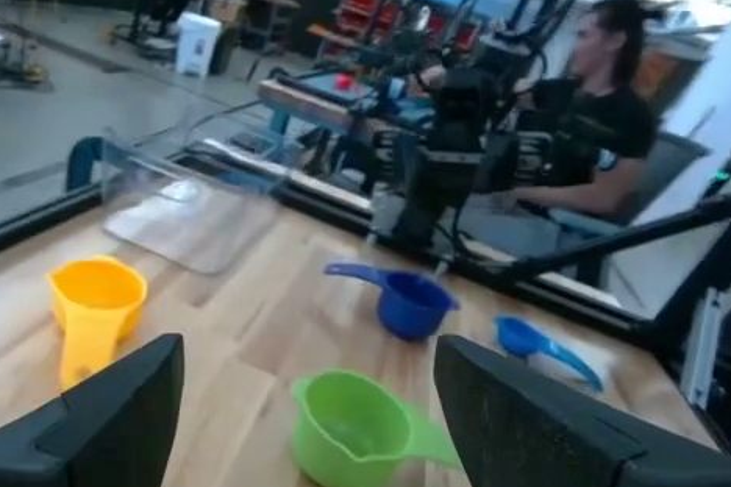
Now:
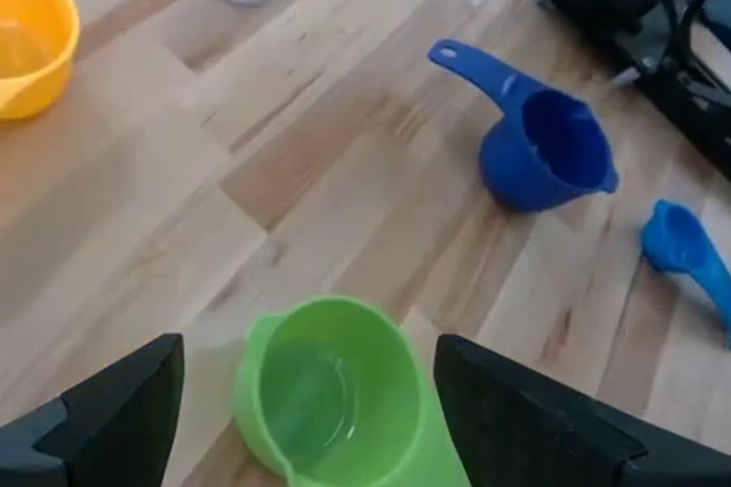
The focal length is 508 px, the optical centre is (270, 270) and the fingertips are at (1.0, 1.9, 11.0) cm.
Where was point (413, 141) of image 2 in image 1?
[335, 321]
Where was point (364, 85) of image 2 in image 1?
[294, 301]
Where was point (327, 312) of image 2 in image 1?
[332, 385]
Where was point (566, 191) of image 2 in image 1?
[433, 314]
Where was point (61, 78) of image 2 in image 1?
[136, 318]
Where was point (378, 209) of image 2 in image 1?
[333, 355]
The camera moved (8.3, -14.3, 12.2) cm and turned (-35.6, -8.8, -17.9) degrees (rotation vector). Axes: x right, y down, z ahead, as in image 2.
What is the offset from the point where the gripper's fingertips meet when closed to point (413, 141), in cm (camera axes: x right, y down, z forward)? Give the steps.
Same point in image 1: (335, 321)
Lens distortion: small
Without the rotation = (335, 321) rotated by (35.6, 8.8, 17.9) degrees = (466, 17)
Disparity in y = 17 - 141 = -124 px
Pixels from centre = 17 - 270 = -253 px
Depth = (focal length * move down - pixels from centre * move ahead) / disparity = (508 * (-14.3) - (-253) * 12.2) / (-124) = (-7264.4 - (-3086.6)) / (-124) = -4177.8 / (-124) = 33.7 cm
Right of the camera = (x - centre x) * depth / focal length = (413 - 270) * 33.7 / 508 = 9.5 cm
Down from the camera = (y - centre y) * depth / focal length = (141 - 270) * 33.7 / 508 = -8.6 cm
From the fingertips = (right, down, depth) - fingertips = (9.5, -8.6, 33.7) - (1.0, 1.9, 11.0) = (8.5, -10.5, 22.7) cm
Would the fingertips close on that exact spot? no
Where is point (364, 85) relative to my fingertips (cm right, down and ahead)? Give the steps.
Same point in image 1: (294, 301)
Lens distortion: small
Without the rotation = (294, 301) rotated by (35.6, 8.8, 17.9) degrees = (430, -24)
Disparity in y = -24 - 85 = -109 px
Pixels from centre = -24 - 270 = -294 px
Depth = (focal length * move down - pixels from centre * move ahead) / disparity = (508 * (-14.3) - (-294) * 12.2) / (-109) = (-7264.4 - (-3586.8)) / (-109) = -3677.6 / (-109) = 33.7 cm
Right of the camera = (x - centre x) * depth / focal length = (364 - 270) * 33.7 / 508 = 6.2 cm
Down from the camera = (y - centre y) * depth / focal length = (85 - 270) * 33.7 / 508 = -12.3 cm
From the fingertips = (right, down, depth) - fingertips = (6.2, -12.3, 33.7) - (1.0, 1.9, 11.0) = (5.2, -14.2, 22.7) cm
Would the fingertips close on that exact spot? no
